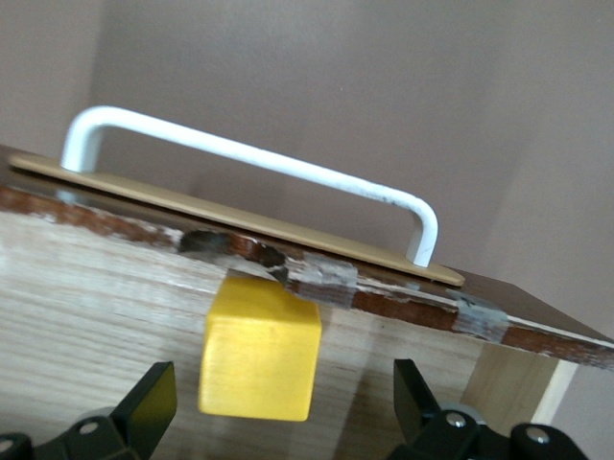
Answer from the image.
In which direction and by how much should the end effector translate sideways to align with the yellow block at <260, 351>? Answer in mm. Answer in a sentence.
It's 10 mm to the left.
